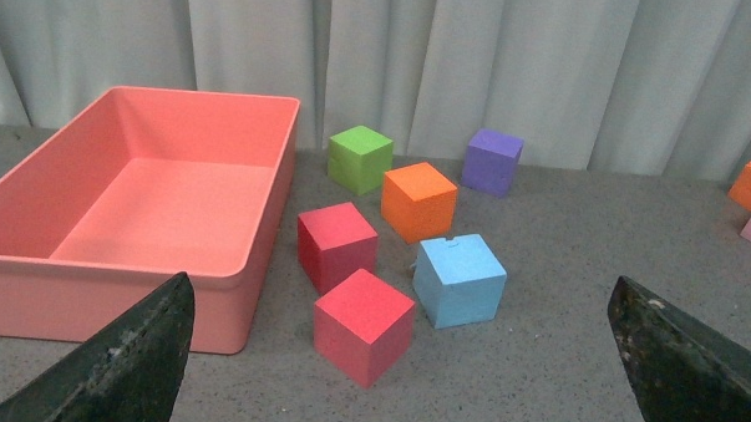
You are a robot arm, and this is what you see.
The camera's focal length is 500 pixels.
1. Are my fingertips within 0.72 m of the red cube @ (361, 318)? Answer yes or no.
Yes.
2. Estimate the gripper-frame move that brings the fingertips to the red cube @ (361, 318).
Left 0.002 m, down 0.206 m, forward 0.211 m.
